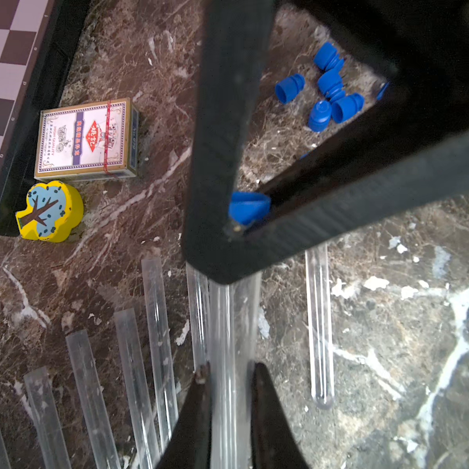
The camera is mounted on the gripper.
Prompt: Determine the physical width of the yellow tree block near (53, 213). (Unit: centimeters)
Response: 4.9cm

